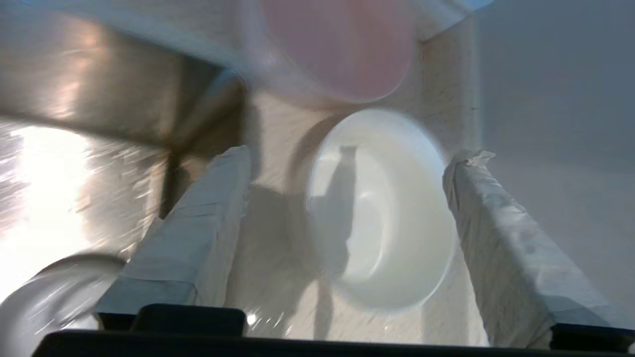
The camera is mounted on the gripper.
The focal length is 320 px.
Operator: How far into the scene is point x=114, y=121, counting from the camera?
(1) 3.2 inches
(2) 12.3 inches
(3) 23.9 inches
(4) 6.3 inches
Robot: 2
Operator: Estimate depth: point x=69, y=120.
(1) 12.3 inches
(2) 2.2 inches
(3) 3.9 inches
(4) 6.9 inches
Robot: 1
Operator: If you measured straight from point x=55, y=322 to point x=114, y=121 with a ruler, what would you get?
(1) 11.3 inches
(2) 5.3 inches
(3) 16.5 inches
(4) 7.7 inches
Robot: 4
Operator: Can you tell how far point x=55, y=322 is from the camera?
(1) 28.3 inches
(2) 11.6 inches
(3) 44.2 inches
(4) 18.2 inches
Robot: 2
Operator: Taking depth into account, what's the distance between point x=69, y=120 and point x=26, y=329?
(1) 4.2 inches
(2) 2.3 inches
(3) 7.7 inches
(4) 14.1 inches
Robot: 3
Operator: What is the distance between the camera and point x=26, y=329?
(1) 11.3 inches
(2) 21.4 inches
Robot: 1
